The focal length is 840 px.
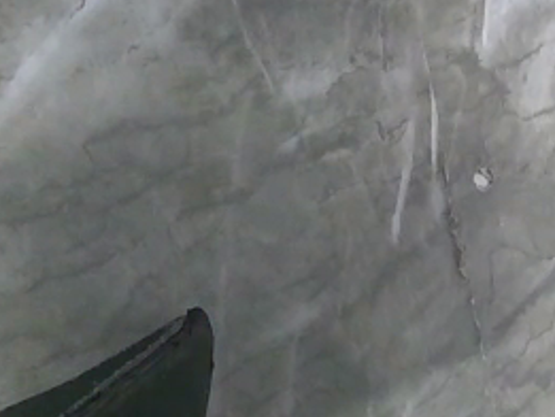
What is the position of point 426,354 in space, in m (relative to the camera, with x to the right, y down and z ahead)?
(0.032, 0.031, 0.176)

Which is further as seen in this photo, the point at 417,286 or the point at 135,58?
the point at 417,286

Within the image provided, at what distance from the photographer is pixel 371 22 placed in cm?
15.7

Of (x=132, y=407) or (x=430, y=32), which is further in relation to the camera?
(x=430, y=32)

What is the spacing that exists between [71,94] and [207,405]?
0.058 metres

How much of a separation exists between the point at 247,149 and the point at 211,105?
0.010 meters

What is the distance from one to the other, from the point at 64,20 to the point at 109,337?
0.055 meters

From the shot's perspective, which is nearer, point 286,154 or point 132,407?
point 132,407

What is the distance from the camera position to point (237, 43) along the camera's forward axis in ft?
0.493

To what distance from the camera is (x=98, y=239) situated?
150mm

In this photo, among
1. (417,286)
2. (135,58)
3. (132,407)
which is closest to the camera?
(132,407)

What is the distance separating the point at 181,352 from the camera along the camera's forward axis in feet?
0.447

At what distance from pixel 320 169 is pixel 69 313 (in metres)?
0.051

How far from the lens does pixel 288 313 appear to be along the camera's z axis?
0.164 metres

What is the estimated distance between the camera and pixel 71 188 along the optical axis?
147 mm

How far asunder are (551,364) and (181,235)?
0.304 ft

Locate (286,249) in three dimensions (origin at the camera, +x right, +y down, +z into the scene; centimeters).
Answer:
(0.2, 0.8, 16.1)

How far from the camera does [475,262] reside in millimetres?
175

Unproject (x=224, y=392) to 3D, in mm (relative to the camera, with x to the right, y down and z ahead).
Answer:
(-10, 35, 163)

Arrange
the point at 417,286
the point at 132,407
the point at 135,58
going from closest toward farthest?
1. the point at 132,407
2. the point at 135,58
3. the point at 417,286

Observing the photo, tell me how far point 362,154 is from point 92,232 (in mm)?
51

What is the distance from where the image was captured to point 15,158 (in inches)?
5.65

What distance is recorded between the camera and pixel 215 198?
15.5 cm
